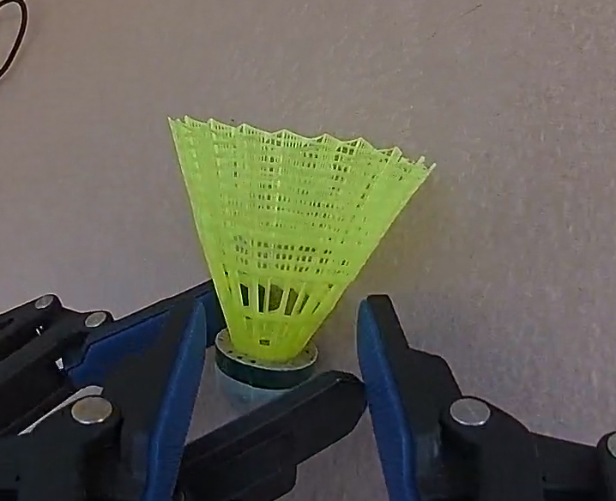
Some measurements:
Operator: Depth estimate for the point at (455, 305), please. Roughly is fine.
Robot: 130 mm
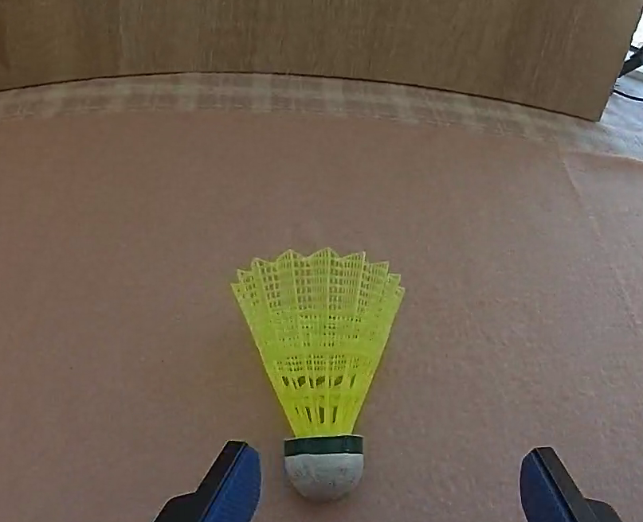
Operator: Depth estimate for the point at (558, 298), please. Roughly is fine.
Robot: 231 mm
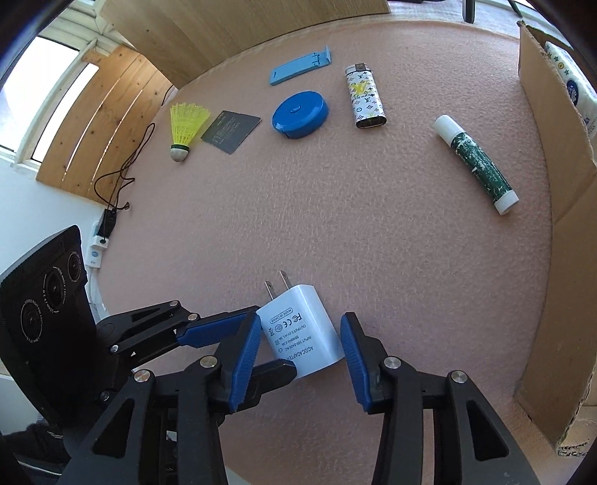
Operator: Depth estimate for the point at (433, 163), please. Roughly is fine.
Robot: 117 mm
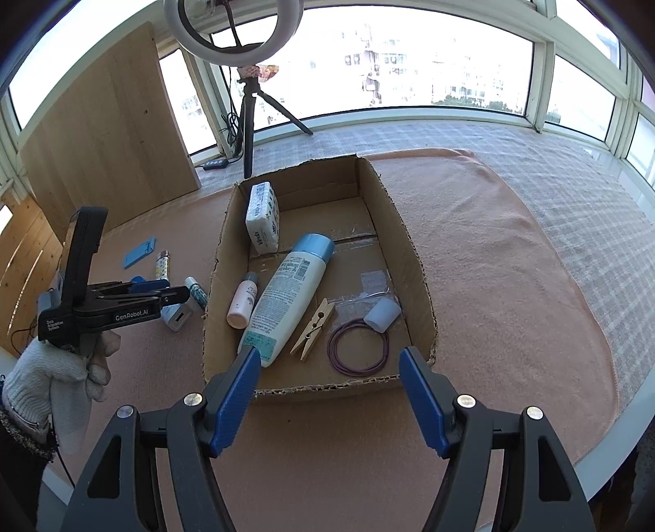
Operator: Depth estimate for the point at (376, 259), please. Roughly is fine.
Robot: 270 mm
